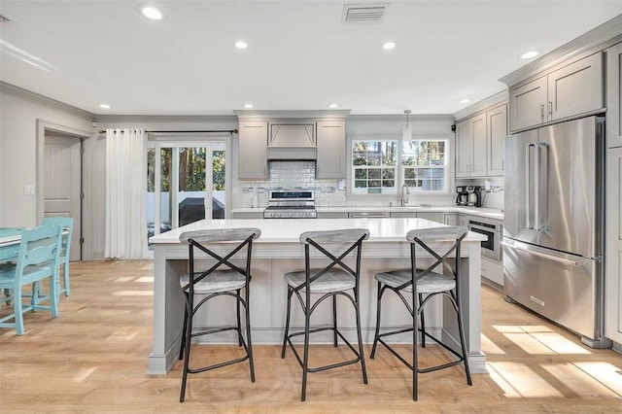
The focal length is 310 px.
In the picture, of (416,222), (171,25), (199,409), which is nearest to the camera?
(199,409)

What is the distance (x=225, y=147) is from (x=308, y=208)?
181cm

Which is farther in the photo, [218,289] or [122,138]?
[122,138]

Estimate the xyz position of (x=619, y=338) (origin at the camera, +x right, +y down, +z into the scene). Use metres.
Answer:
(2.24, 0.95, 2.24)

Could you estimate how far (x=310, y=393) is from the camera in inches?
72.2

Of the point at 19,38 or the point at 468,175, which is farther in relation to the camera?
the point at 468,175

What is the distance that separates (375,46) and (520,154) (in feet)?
5.86

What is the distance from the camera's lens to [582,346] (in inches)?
95.1

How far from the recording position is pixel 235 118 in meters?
5.26

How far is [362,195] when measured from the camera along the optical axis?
17.5ft

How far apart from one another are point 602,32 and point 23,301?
5988 mm

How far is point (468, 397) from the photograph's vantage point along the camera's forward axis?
5.91 ft

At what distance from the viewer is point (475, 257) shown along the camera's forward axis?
6.93ft

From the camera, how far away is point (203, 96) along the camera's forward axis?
4.16 meters

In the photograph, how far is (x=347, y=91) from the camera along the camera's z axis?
3.93 meters

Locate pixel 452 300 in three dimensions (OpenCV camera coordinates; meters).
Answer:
(0.89, 0.59, 1.94)

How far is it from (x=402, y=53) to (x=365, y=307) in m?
2.27

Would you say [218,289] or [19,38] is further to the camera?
[19,38]

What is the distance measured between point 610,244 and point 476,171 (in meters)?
2.49

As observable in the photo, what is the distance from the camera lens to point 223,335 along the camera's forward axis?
2.41 m

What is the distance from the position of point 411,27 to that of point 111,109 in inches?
183

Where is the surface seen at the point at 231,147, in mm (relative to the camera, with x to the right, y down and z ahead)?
(-1360, -1026, 5312)

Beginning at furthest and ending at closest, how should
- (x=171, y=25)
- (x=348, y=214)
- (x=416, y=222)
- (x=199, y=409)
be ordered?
(x=348, y=214) → (x=416, y=222) → (x=171, y=25) → (x=199, y=409)
